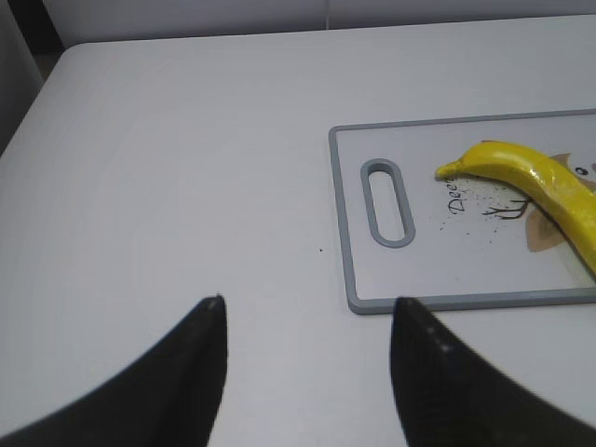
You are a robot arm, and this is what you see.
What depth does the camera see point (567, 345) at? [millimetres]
343 mm
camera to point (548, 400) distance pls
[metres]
0.319 m
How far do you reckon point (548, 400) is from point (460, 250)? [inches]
5.1 in
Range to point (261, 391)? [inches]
13.3 in
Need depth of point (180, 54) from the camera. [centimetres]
65.2 cm
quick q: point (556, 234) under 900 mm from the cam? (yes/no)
yes
